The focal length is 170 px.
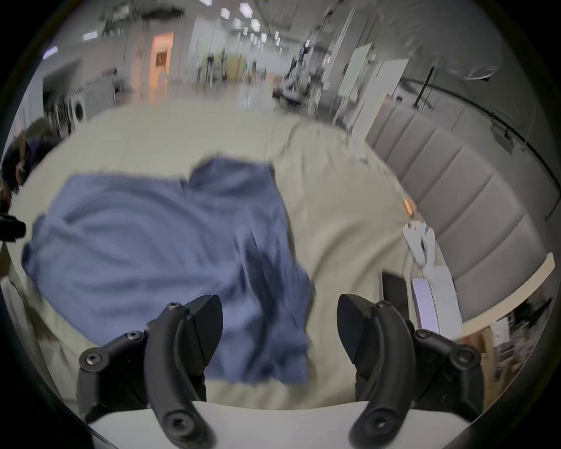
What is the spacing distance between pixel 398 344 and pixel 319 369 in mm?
183

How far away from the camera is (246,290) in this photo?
20.3 cm

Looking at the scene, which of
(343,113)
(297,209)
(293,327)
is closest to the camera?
(293,327)

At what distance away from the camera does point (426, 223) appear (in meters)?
0.47

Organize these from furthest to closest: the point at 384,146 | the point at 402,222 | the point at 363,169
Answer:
the point at 384,146, the point at 363,169, the point at 402,222

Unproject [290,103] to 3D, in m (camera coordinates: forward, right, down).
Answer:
(3.105, 0.213, -2.735)

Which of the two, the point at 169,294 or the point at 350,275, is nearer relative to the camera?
the point at 169,294

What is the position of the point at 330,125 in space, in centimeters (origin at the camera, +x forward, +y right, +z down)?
(311.3, 109.0, -217.7)

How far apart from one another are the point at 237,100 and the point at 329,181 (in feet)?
12.79

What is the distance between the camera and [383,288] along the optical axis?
0.26 metres

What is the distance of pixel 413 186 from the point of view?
0.55 m

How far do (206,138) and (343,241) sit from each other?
48.6cm

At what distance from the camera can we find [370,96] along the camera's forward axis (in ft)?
7.11

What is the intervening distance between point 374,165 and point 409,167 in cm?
16.8

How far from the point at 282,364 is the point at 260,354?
3.2cm

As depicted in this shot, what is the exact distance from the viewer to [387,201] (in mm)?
477

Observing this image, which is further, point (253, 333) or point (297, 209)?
point (297, 209)

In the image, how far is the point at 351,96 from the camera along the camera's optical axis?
257.9 cm

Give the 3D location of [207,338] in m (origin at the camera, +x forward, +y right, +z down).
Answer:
(0.073, -0.041, 0.063)

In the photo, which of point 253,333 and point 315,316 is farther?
point 315,316

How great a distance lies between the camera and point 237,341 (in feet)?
0.54

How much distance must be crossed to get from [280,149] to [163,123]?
0.50 metres

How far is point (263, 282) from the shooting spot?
22.1cm
